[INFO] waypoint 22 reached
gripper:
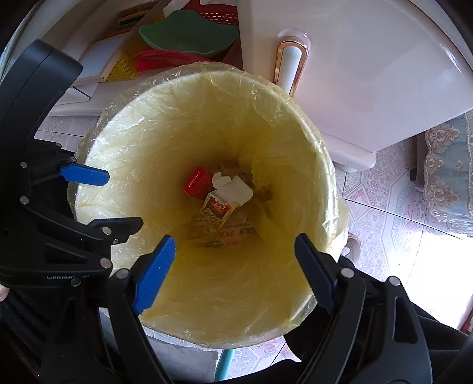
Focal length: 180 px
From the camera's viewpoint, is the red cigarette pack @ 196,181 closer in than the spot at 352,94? no
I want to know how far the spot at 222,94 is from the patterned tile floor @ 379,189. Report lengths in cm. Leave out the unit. 47.2
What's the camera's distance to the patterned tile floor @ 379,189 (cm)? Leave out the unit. 38.4
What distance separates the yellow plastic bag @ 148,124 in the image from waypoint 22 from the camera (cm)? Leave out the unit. 17.2
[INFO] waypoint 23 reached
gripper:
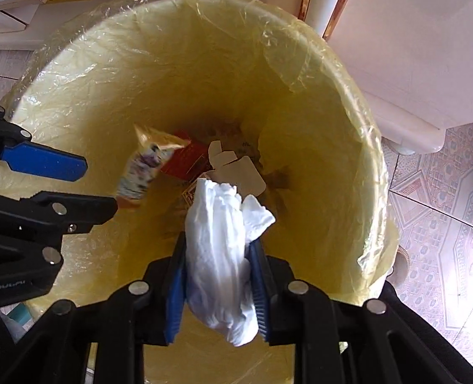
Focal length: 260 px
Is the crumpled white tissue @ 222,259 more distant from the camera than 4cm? yes
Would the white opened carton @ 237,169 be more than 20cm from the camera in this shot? yes
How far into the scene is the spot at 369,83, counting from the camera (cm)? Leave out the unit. 23.1
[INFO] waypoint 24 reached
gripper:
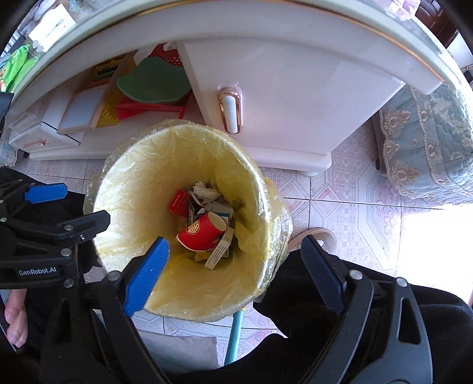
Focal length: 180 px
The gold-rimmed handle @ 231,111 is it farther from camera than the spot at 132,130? no
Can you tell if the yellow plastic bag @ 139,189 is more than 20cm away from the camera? yes
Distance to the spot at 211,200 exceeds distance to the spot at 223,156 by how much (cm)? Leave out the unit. 22.4
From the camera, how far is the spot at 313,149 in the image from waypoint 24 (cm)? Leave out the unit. 36.3
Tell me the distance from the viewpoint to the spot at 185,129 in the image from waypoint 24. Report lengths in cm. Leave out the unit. 20.9
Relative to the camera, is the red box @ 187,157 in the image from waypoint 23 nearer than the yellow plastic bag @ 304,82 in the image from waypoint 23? no
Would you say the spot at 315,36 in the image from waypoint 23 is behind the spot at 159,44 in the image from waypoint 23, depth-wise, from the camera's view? no
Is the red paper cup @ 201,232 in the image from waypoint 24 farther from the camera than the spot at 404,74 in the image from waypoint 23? yes
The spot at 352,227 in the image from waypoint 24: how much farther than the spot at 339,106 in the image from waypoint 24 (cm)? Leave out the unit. 25.5
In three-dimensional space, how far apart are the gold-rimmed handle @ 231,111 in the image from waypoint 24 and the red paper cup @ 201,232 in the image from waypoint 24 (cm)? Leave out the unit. 23.4
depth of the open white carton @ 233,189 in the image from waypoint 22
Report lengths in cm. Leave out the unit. 35.1
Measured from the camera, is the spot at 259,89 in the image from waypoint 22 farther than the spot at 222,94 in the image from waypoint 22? no
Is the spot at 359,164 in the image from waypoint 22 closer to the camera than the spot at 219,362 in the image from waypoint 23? no
